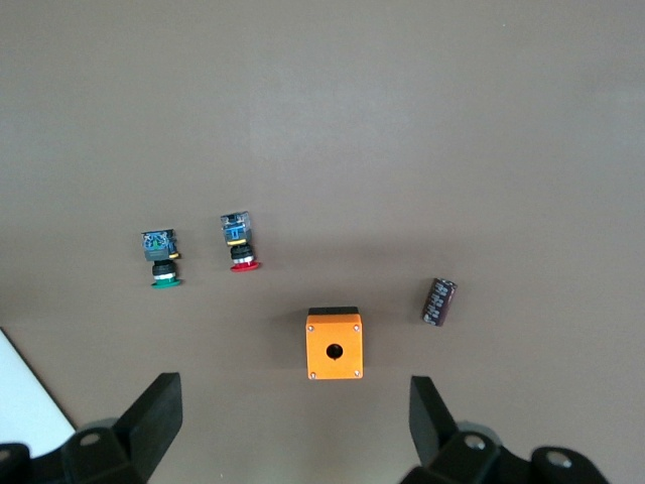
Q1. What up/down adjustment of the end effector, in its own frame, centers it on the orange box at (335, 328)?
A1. down: 88mm

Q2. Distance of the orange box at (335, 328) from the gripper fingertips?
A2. ~344mm

